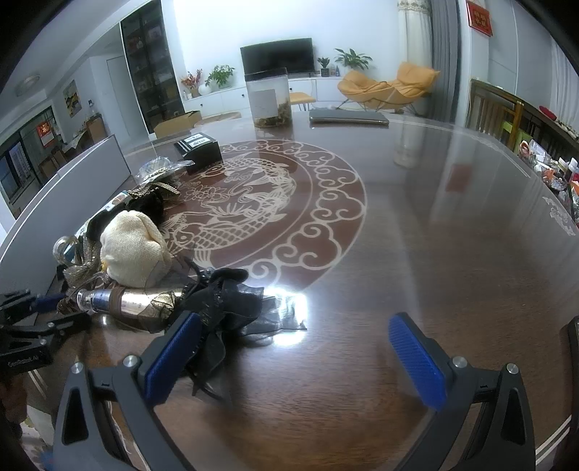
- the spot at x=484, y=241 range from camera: 15.6 cm.
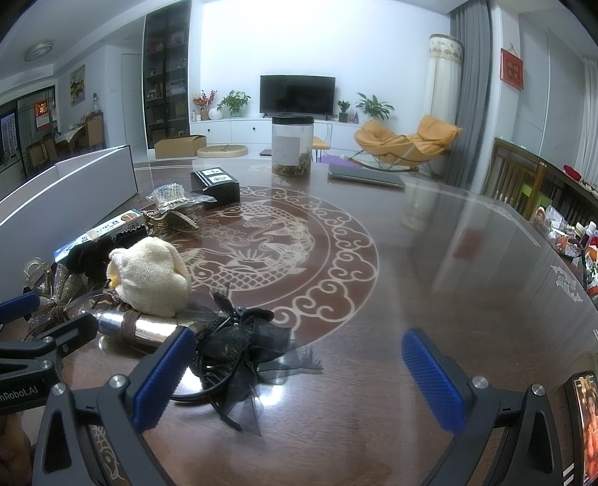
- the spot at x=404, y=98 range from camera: 231.1 cm.
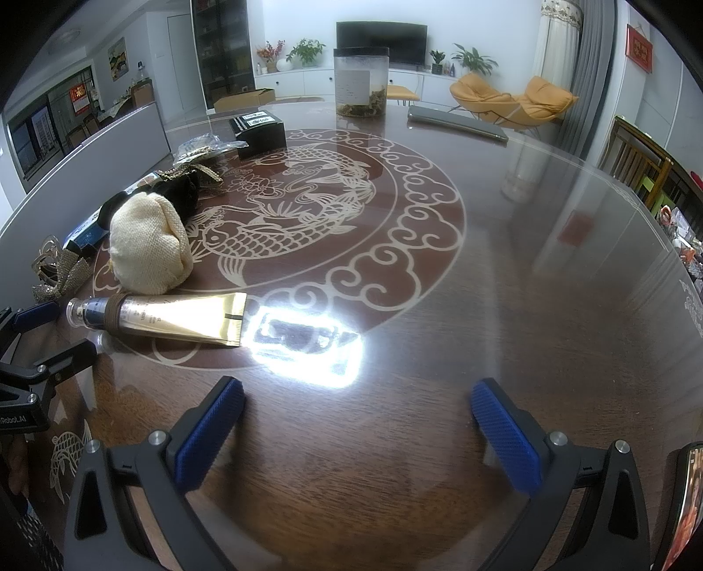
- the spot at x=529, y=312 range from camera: 13.7 cm.
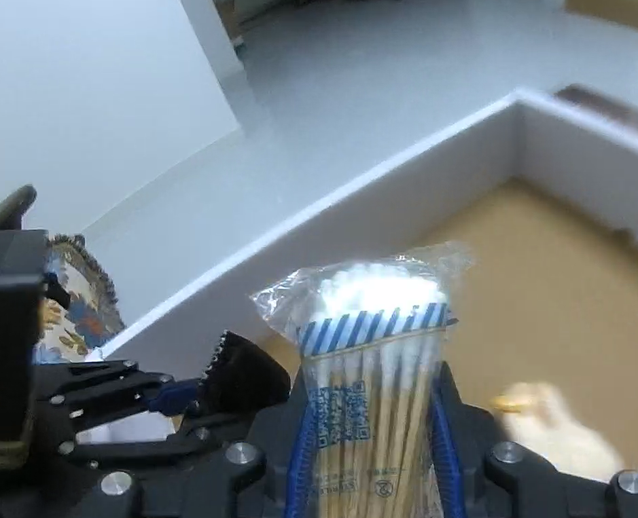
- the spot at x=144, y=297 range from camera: 149.3 cm.
